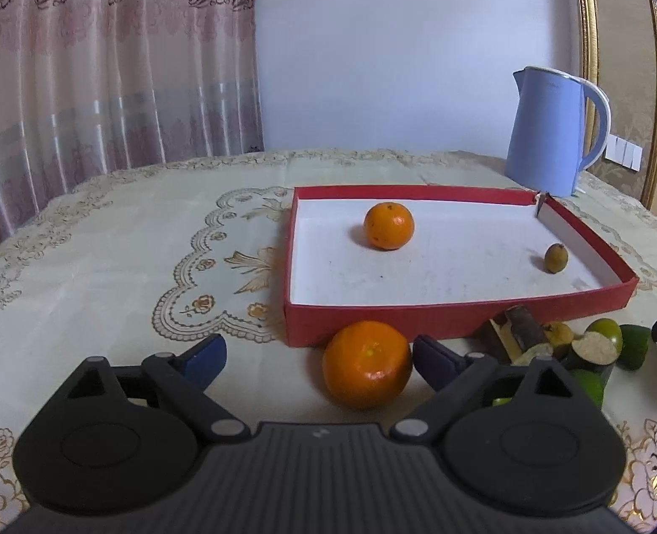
- Along the viewing direction, how far away is the red tray at pixel (456, 319)?
(A) 8.6 cm
(B) 17.3 cm
(C) 70.5 cm
(D) 35.0 cm
- (B) 17.3 cm
- I'm trying to tell which is farther from the camera, the spot at (189, 97) or the small brown fruit at pixel (556, 258).
(A) the small brown fruit at pixel (556, 258)
(B) the spot at (189, 97)
- (B) the spot at (189, 97)
- Calculate the distance from the small brown fruit at pixel (556, 258) to the red tray at pixel (456, 319).
(A) 51.5 cm
(B) 28.4 cm
(C) 93.5 cm
(D) 15.7 cm
- (D) 15.7 cm
- Which is nearest the camera out of the spot at (293, 227) and the spot at (290, 51)?
(A) the spot at (293, 227)
(B) the spot at (290, 51)
- (A) the spot at (293, 227)
- I'd like the distance from the camera to the spot at (457, 502).
(A) 9.3 cm
(B) 6.0 cm
(C) 14.3 cm
(D) 3.9 cm
- (D) 3.9 cm
- Kindly provide the distance between the spot at (457, 502) and the spot at (293, 227).
(A) 23.3 cm
(B) 44.6 cm
- (A) 23.3 cm
